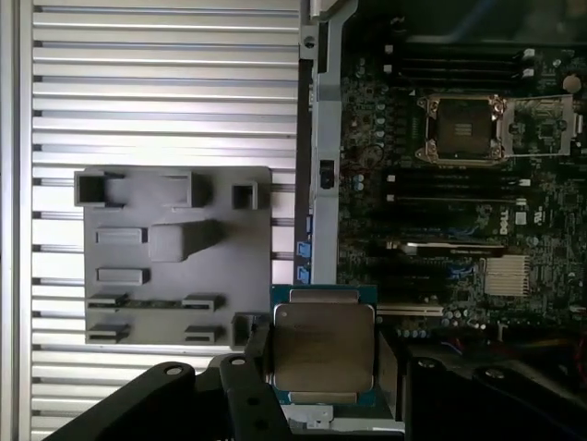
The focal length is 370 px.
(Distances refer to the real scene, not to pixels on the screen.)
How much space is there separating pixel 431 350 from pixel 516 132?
0.831 ft

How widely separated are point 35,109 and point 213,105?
21.1cm

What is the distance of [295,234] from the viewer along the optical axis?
409 millimetres

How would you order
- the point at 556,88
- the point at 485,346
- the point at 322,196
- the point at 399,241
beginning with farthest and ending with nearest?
the point at 556,88, the point at 485,346, the point at 399,241, the point at 322,196

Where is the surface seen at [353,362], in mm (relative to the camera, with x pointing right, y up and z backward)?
(26, -61, -155)

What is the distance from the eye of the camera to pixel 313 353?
0.156 m

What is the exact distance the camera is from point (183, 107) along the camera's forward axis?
1.389ft

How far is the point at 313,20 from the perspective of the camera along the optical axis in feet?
0.868

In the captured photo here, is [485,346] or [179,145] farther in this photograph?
[179,145]

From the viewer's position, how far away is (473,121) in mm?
393

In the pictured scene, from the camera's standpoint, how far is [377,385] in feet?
0.528

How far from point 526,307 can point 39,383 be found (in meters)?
0.579

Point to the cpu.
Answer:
(323, 345)

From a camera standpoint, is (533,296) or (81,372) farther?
(81,372)

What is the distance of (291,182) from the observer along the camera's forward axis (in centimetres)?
42.3

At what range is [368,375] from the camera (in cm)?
15.5

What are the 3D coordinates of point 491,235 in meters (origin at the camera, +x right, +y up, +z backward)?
(0.218, -0.016, -0.398)

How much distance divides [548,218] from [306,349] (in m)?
0.371
